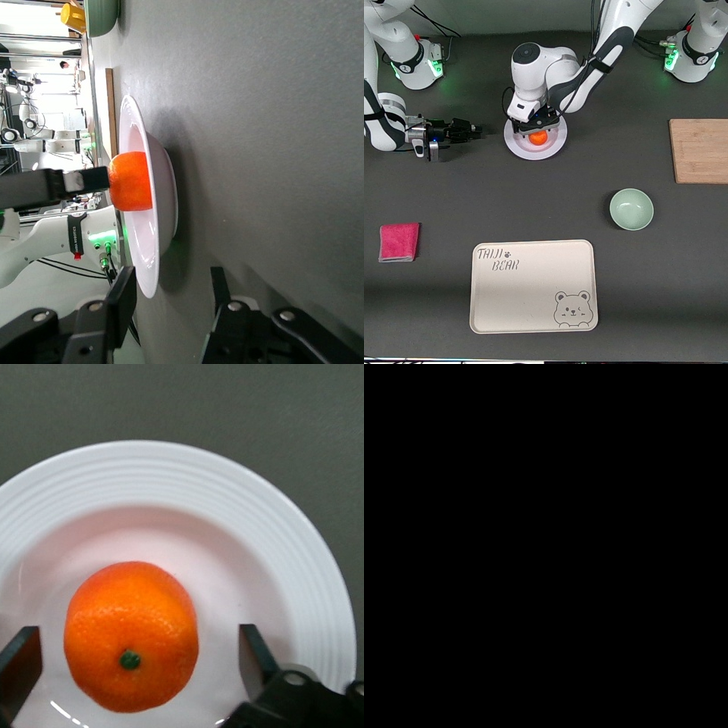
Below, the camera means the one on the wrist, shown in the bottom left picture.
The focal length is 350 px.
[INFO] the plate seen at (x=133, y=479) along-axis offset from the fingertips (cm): 1.6
